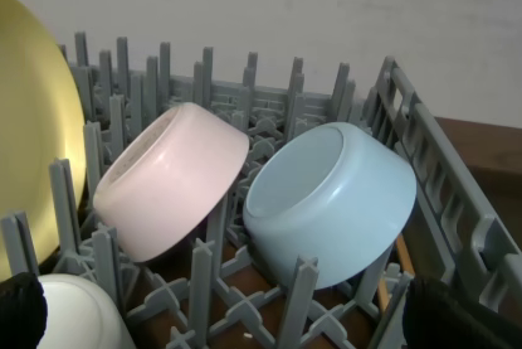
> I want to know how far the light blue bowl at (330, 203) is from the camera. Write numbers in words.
twenty-three centimetres
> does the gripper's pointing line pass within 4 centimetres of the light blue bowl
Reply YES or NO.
NO
